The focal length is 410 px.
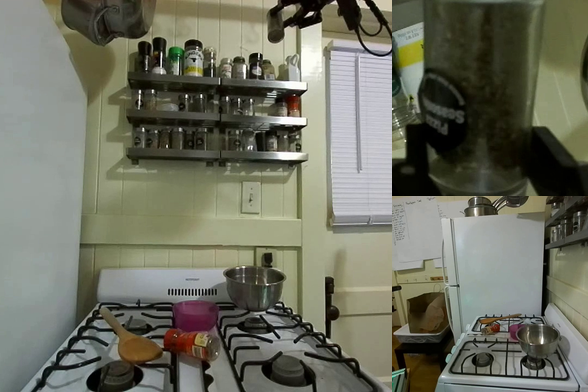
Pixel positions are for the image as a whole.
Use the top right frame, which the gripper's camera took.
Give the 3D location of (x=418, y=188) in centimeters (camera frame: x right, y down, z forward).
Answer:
(-2.0, 2.5, 11.2)

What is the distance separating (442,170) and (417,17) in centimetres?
30.5

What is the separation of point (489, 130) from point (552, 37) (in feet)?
2.033

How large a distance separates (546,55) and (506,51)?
60.0 centimetres

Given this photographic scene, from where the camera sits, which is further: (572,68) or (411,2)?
(572,68)

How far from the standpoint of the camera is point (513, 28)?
133 mm

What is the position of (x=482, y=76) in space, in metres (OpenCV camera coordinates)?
(-0.003, -0.007, 0.135)

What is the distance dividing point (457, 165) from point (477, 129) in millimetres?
16

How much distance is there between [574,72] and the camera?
2.550 feet

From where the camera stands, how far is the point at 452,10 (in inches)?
5.10

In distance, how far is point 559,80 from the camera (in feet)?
2.439

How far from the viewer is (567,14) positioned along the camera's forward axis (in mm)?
774

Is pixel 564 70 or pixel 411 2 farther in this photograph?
pixel 564 70

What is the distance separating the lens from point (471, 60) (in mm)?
133

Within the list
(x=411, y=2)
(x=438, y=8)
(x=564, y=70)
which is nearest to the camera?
(x=438, y=8)

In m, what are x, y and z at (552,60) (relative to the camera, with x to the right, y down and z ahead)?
(0.103, -0.064, 0.736)

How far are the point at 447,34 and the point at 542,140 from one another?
56 mm

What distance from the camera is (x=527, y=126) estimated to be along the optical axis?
15.2 centimetres

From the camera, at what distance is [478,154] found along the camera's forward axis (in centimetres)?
14.2

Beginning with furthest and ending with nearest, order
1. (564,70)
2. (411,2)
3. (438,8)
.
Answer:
(564,70)
(411,2)
(438,8)

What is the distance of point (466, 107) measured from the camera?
138 millimetres

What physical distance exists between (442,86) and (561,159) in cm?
4.7

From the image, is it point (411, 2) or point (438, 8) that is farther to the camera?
point (411, 2)
